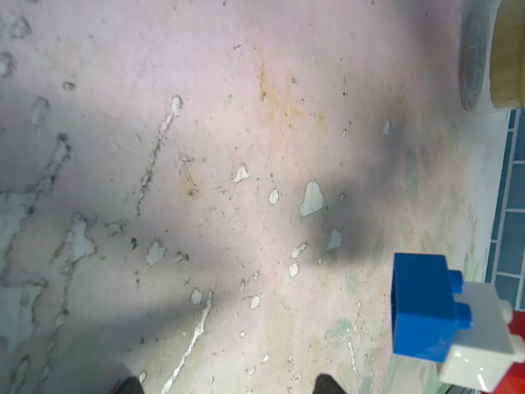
In a straight line, how far is the blue plastic lego brick at (x=427, y=316) from the fingertips in inches? Roughly is fine. -> 3 in.
